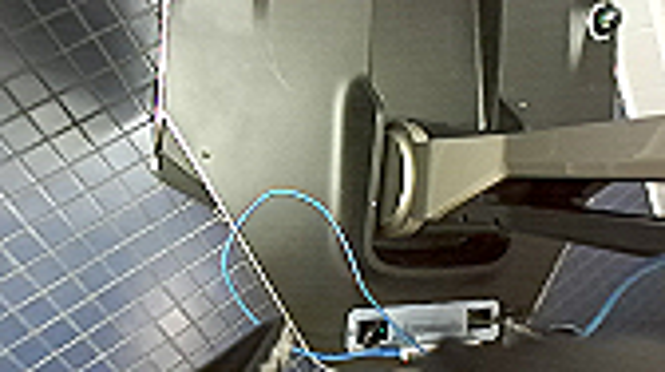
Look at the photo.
If I'm looking through this camera, how far away is point (25, 124) in centimeters?
56 cm.
the depth at point (346, 180) in centimeters?
40 cm.
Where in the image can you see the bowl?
This photo doesn't show any bowl.
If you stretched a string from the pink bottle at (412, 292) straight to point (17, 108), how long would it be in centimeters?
I'd need a view that shows the pink bottle, and this one doesn't.
Give a pixel on the floor, and its distance along the optical axis in centimeters.
(81, 247), 61 cm
